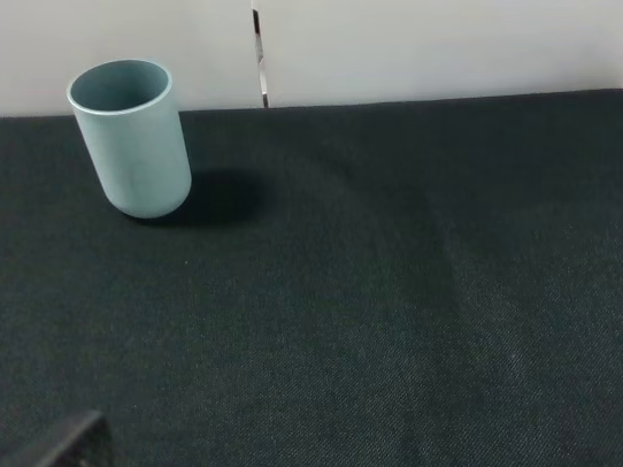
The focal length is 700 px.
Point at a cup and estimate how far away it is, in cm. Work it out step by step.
Pixel: (152, 171)
Endpoints: (110, 62), (167, 211)
Span in the image = √((167 − 110)² + (211 − 62)²) = 160 px
Physical span ≈ 11.4 cm
Depth = focal length × physical span / span in the image = 700 × 11.4 / 160 = 49.9 cm
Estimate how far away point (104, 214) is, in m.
0.546
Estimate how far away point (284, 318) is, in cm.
47.8
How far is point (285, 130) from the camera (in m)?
0.620
